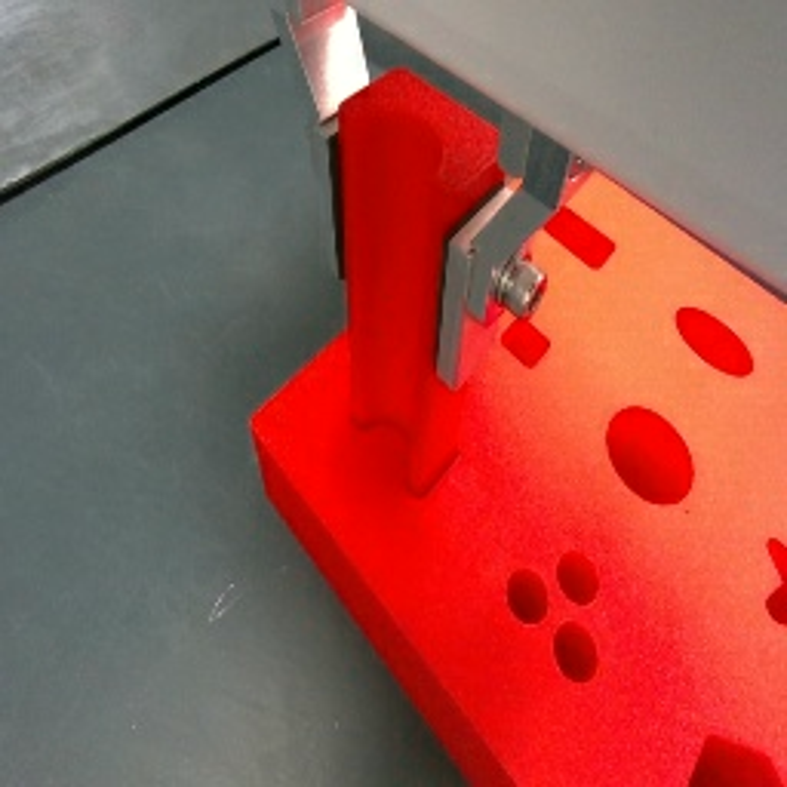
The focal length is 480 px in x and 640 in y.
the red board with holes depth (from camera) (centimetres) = 17.6
